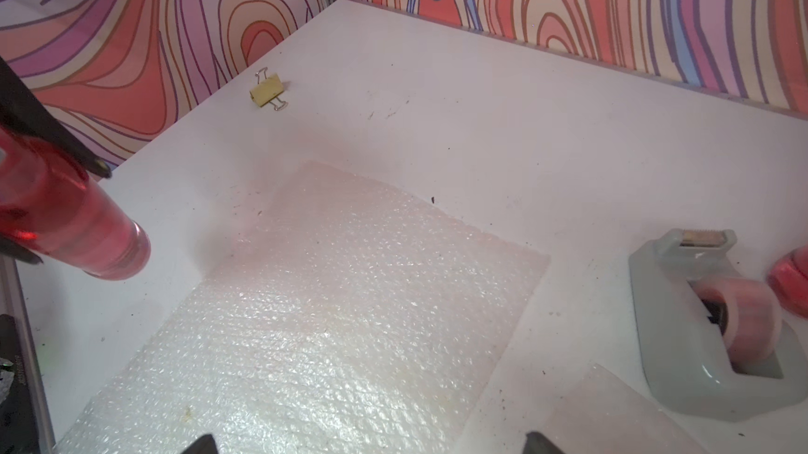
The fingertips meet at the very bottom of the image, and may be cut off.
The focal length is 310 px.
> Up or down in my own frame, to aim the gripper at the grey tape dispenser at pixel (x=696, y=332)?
It's down in the gripper's frame.
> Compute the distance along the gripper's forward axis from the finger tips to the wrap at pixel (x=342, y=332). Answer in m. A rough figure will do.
I'd say 0.18 meters.
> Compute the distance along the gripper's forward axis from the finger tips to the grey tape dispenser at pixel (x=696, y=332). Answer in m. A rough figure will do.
I'd say 0.10 meters.
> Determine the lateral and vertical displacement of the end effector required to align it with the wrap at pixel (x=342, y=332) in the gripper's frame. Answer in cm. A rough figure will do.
The gripper should go 3 centimeters left and 9 centimeters down.
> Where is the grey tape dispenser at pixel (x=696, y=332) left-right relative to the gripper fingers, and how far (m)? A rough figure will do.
Close to 0.20 meters right.
